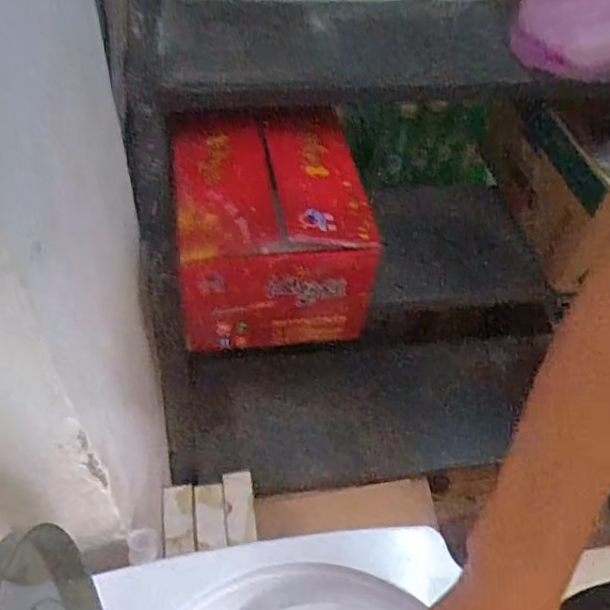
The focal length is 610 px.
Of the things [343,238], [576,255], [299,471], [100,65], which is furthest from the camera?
[299,471]

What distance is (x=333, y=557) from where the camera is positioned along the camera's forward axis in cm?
50.2

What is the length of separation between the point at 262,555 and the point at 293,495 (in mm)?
478

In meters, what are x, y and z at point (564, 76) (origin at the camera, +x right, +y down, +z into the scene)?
(0.340, -0.300, 0.801)

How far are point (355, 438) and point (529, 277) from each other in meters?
0.374

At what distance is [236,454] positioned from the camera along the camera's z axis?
97.9 cm

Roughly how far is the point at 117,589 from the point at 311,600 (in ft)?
0.488

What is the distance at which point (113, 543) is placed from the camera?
52.2cm

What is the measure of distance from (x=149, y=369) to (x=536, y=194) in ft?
1.940

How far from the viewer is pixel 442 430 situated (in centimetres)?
101.3

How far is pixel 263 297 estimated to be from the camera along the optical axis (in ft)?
2.416

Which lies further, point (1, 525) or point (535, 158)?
point (535, 158)

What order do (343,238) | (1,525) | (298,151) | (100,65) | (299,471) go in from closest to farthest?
(1,525), (100,65), (343,238), (298,151), (299,471)

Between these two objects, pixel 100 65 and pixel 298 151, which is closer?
pixel 100 65

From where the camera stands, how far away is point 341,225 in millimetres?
716

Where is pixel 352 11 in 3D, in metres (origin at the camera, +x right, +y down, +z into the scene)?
(0.067, -0.412, 0.858)

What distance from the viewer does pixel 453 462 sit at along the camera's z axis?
100.1 cm

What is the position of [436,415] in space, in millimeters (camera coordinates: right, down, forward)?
(219, 183, 1016)

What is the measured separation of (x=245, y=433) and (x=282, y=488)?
104 millimetres

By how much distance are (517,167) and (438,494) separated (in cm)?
61.9

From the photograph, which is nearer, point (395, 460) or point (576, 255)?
point (576, 255)

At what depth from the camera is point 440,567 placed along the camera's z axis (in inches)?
20.00

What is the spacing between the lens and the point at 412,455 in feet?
3.305
